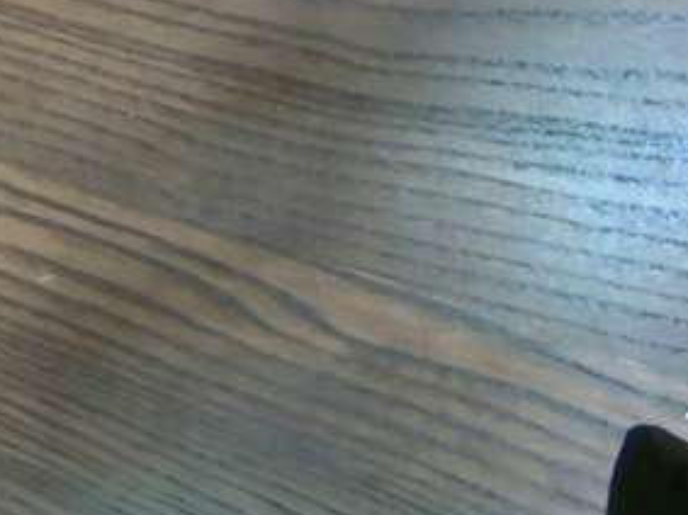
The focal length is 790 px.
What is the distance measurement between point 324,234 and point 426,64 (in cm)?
4.5

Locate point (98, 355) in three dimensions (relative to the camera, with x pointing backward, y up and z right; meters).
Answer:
(-0.191, -0.025, -0.061)

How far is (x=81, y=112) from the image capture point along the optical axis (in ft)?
0.617

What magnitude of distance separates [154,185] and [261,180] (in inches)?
1.04

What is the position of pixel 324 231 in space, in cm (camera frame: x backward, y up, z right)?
(-18.6, 0.6, -0.5)

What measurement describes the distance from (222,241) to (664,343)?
0.318 feet

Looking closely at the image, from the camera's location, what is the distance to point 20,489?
19.5 centimetres

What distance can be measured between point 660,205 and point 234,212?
0.299 ft

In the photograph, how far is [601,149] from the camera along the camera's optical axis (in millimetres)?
181

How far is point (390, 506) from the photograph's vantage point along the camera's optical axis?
189 millimetres

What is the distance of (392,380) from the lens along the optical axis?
0.614 feet

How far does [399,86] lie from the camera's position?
18.3 centimetres

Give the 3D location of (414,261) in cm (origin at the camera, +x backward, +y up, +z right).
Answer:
(-18.5, 0.0, 1.5)

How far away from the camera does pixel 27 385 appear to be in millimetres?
193

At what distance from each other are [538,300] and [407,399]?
0.036 metres

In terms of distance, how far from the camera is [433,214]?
0.184 metres

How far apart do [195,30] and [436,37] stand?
56 millimetres

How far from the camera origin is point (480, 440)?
187 mm
